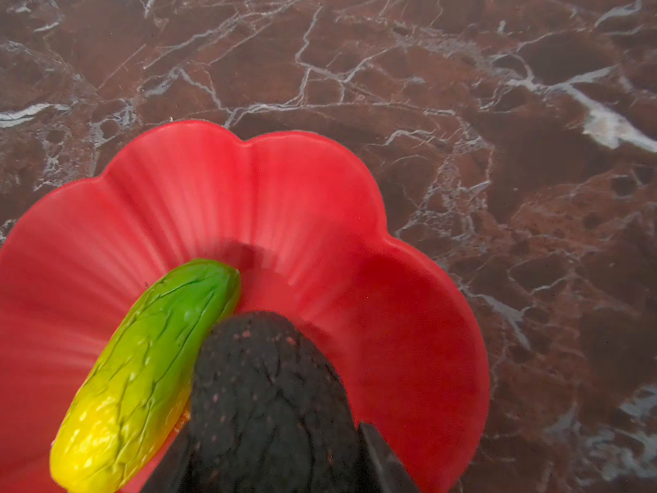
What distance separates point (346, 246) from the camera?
0.165 m

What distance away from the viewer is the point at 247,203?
0.609 feet

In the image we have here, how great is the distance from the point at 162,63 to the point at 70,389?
9.82 inches

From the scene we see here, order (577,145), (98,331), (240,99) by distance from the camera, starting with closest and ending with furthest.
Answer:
(98,331), (577,145), (240,99)

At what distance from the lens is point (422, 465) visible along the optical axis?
0.124 metres

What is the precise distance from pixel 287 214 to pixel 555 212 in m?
0.145

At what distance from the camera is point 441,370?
0.136 metres

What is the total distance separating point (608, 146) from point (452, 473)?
190mm

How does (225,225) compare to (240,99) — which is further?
(240,99)

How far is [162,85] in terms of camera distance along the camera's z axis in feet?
0.847

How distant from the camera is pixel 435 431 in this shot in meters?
0.129

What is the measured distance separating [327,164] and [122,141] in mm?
187

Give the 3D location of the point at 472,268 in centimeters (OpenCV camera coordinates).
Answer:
(7.5, 1.1, 19.1)

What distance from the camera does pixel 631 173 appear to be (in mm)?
203

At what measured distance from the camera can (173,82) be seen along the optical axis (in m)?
0.258

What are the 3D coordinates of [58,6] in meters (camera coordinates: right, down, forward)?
(-0.292, -0.244, 0.312)

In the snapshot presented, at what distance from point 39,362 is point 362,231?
0.622ft

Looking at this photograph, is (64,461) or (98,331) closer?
(64,461)

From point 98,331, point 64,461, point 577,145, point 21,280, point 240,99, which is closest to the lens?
point 64,461

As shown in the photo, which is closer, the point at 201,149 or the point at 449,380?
the point at 449,380

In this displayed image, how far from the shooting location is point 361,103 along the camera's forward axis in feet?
0.766

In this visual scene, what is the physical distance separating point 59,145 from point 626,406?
0.397 m

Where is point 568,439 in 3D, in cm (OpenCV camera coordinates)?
(10.4, 8.0, 16.3)
